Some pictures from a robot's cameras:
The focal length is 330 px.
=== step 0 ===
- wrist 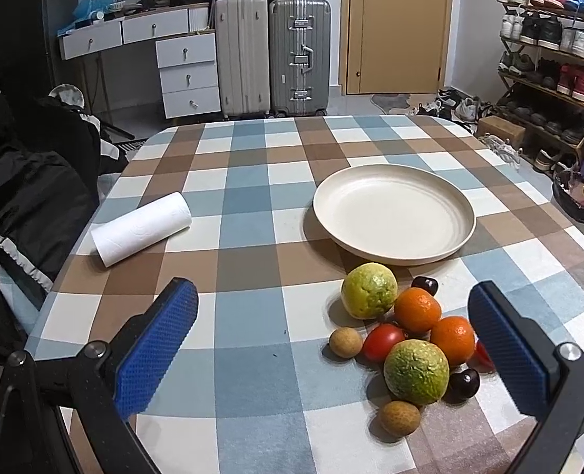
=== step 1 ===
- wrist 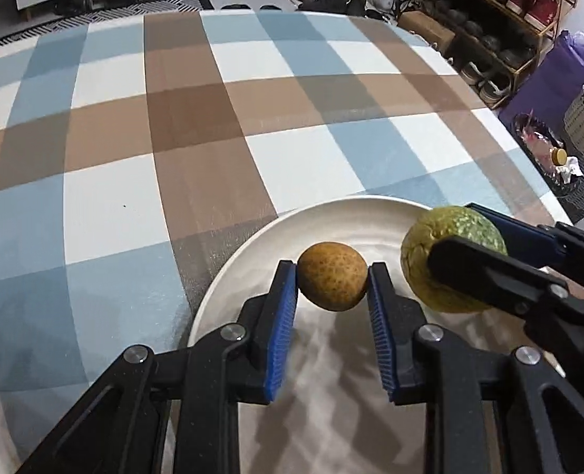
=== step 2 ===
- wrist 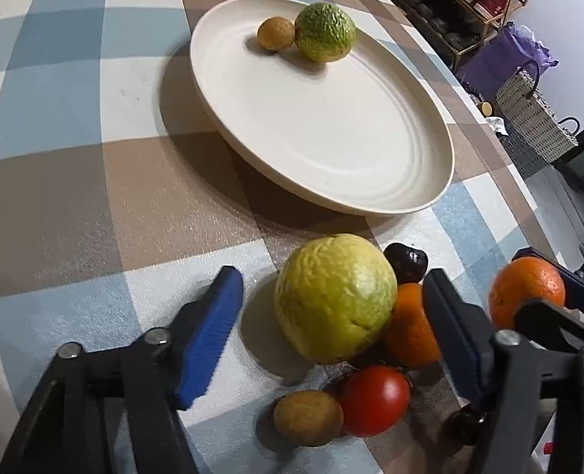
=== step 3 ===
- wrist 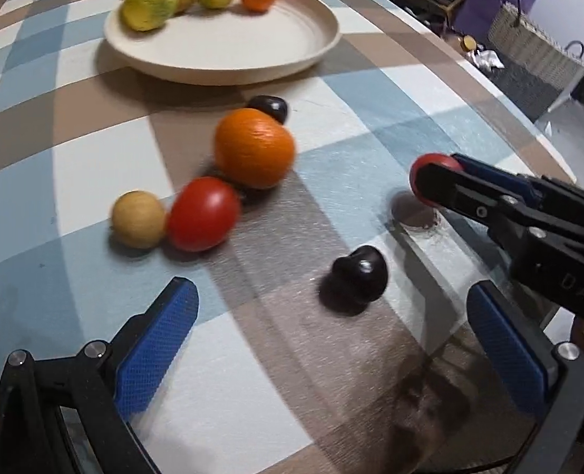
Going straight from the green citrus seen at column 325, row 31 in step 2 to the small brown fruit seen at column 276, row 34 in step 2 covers 35 mm.
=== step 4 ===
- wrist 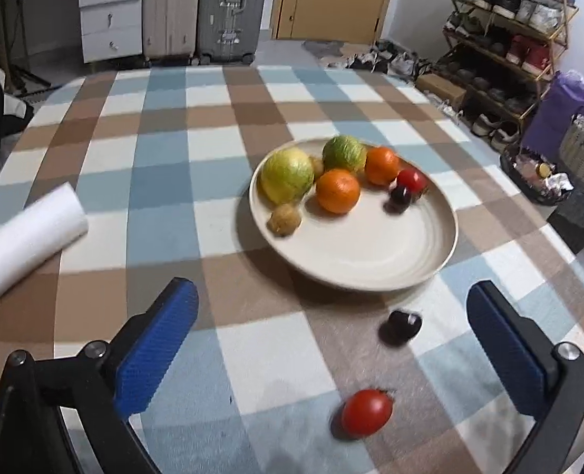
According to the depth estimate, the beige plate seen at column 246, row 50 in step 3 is 226 mm from the camera.
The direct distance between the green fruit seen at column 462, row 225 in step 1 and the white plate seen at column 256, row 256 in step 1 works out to 94 mm.
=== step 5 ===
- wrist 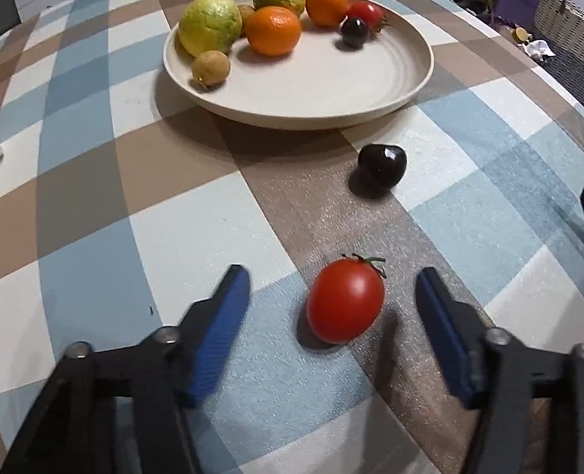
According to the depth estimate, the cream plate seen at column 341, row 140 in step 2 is 202 mm from the camera.
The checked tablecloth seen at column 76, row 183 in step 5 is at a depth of 166 mm.
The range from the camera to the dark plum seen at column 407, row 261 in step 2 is 159 mm.
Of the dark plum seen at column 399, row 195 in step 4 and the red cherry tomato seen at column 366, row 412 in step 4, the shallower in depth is the red cherry tomato.
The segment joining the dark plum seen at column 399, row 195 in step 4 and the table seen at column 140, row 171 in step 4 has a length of 273 mm.
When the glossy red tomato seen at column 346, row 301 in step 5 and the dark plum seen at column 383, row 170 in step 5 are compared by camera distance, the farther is the dark plum.
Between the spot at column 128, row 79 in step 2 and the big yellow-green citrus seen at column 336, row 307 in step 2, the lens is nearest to the big yellow-green citrus seen at column 336, row 307 in step 2.
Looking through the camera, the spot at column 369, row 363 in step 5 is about 128 mm away.
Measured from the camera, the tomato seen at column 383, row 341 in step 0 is 237 mm away.
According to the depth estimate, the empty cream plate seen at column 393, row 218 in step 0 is 387 mm from the camera.
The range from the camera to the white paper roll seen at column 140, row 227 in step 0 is 344 mm.
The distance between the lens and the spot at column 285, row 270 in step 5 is 147 mm.
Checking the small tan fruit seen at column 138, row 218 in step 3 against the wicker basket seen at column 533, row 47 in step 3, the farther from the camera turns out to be the wicker basket.
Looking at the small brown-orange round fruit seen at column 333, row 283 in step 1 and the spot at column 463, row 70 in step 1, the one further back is the spot at column 463, row 70 in step 1.
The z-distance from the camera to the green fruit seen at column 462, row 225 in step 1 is 120 mm.
